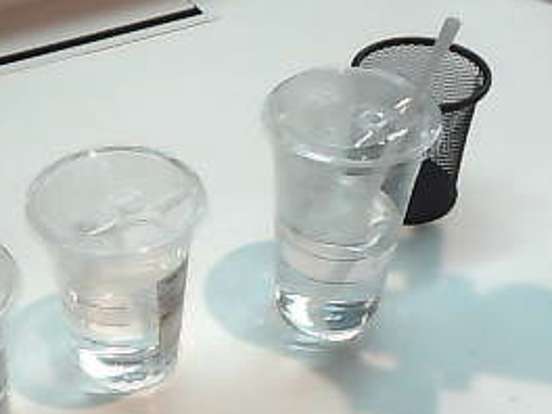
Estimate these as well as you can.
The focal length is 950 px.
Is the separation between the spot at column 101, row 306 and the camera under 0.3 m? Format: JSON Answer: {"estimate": false}
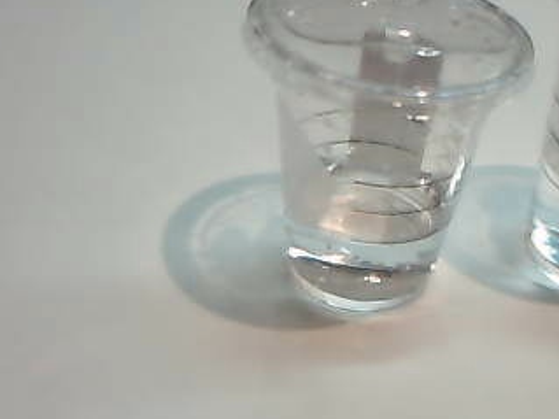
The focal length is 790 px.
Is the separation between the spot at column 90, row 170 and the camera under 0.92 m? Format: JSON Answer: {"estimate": true}
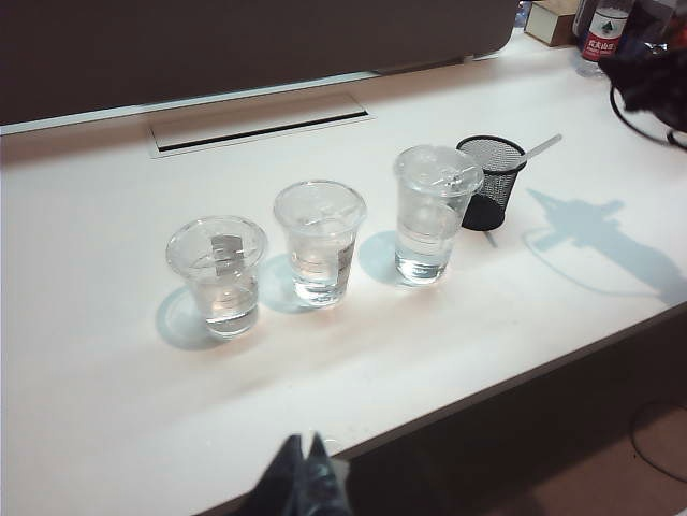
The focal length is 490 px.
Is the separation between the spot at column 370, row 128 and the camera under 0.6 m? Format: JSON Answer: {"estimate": false}
